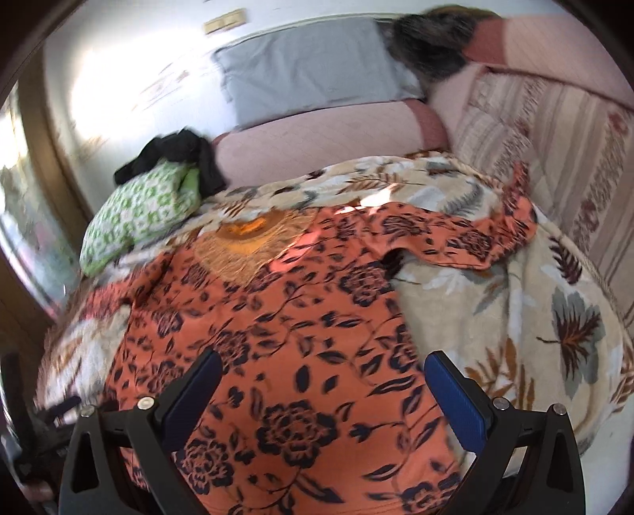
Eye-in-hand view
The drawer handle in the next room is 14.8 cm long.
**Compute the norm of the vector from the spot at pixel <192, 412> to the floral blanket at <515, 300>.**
32.3 cm

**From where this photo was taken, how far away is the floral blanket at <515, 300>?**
22.5 cm

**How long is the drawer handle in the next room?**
The drawer handle in the next room is 14.8 cm long.

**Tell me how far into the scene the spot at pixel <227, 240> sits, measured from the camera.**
49.5 cm

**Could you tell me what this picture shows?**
Two black grippers reach toward an orange top with dark flowers laid out on a leaf-patterned blanket, with several pillows and cushions behind it.

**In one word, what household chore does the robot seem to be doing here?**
Folding

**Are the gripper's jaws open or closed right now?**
They are open

